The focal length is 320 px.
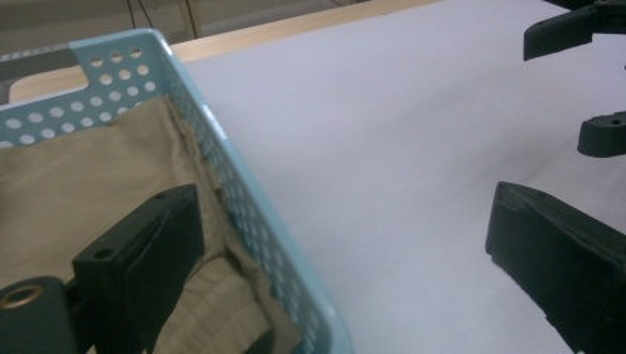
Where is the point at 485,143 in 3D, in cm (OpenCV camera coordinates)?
(16.4, -3.2, 30.5)

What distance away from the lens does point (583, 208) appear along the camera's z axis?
25.6cm

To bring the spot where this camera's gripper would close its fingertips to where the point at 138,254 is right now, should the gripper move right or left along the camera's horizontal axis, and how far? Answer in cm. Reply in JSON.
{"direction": "left", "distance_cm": 4.5}

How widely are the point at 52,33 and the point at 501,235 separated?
1483mm

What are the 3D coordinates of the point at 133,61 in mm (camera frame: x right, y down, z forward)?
(-150, -97, 265)

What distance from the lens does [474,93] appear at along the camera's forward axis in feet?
1.186

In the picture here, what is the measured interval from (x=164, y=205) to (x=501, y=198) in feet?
0.287

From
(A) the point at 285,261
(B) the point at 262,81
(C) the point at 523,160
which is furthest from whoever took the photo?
(B) the point at 262,81

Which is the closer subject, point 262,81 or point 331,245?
point 331,245

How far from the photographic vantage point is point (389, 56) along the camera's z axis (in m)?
0.412

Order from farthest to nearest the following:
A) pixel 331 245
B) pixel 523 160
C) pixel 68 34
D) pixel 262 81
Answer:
pixel 68 34, pixel 262 81, pixel 523 160, pixel 331 245

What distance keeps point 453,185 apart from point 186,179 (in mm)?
210

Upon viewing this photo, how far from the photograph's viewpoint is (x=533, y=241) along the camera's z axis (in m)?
0.076

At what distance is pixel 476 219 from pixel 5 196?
1.125 feet

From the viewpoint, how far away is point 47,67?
24.0 centimetres

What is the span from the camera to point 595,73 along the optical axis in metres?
0.397

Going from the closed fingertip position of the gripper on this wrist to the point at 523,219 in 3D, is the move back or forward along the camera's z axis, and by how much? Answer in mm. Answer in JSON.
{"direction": "back", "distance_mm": 35}

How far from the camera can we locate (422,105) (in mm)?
343

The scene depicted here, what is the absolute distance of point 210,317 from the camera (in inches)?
5.99

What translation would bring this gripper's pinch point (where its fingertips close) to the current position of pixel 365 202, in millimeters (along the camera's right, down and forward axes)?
(32, 13, 142)

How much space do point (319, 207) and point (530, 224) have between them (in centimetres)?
18.2

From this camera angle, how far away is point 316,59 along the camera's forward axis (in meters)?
0.401

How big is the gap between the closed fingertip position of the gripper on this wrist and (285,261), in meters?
0.041

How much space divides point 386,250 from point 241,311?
0.114 meters

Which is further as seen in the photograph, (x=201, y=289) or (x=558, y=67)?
(x=558, y=67)

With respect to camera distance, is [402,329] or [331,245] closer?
[402,329]

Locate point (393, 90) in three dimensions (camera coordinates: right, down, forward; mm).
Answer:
(90, -98, 362)
